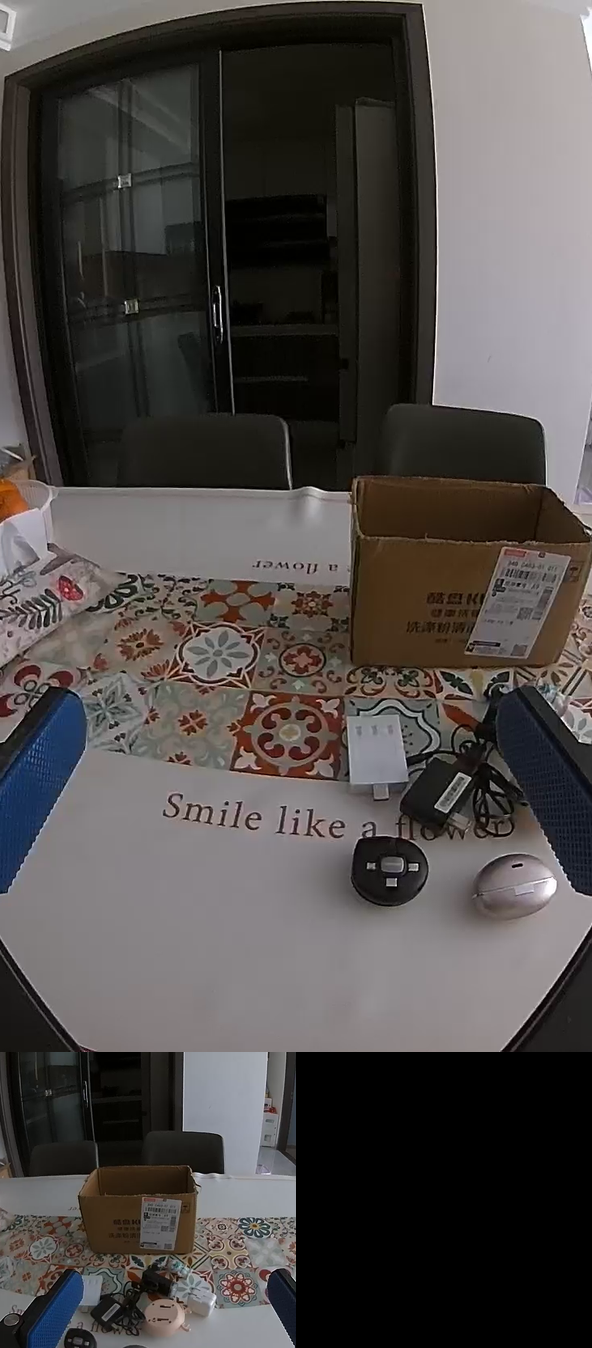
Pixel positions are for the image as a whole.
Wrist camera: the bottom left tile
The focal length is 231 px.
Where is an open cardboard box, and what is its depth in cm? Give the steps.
Pixel: (139, 1210)
Endpoints: (79, 1209), (196, 1209)
Apparent span = 196 - 79 = 117 px
Physical span ≈ 23.4 cm
Depth = focal length · physical span / apparent span = 231 · 23.4 / 117 = 46.2 cm
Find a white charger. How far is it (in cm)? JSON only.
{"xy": [201, 1304], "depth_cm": 35.7}
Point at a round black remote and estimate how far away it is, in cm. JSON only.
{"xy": [80, 1343], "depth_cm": 29.5}
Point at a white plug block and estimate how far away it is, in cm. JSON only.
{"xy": [92, 1291], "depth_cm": 40.1}
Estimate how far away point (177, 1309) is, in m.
0.351
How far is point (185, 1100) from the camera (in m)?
1.496
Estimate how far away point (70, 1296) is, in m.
0.095
